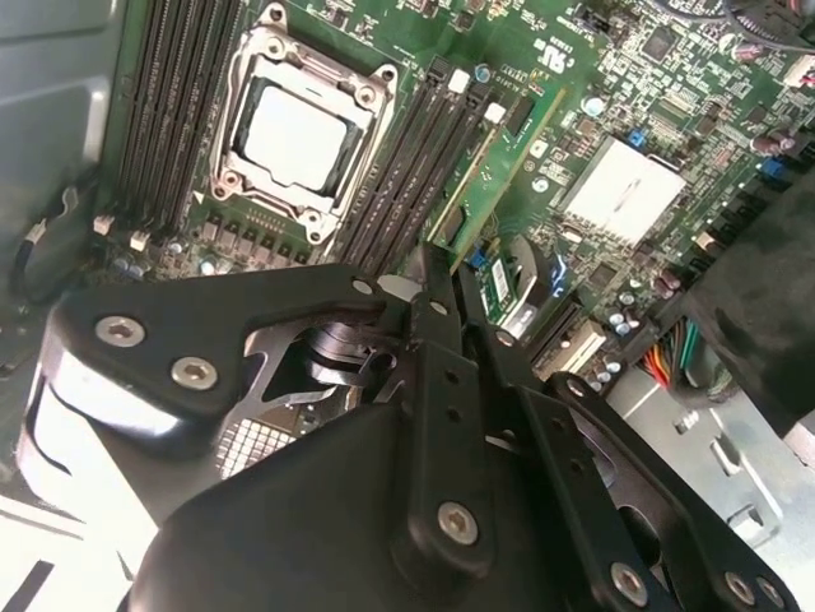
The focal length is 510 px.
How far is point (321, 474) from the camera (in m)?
0.07
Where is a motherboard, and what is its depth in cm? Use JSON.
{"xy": [583, 149], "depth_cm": 25.0}
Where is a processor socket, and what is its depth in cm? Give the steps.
Position in the image: (303, 124)
Endpoints: (259, 204), (327, 57)
Size in pixels = √((327 - 259)² + (204 - 57)²) = 162 px
Actual size ≈ 8.3 cm
Depth = focal length × actual size / size in pixels = 510 × 8.3 / 162 = 26.1 cm
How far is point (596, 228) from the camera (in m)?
0.27
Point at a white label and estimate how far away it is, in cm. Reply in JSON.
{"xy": [499, 274], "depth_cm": 24.3}
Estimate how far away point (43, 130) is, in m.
0.22
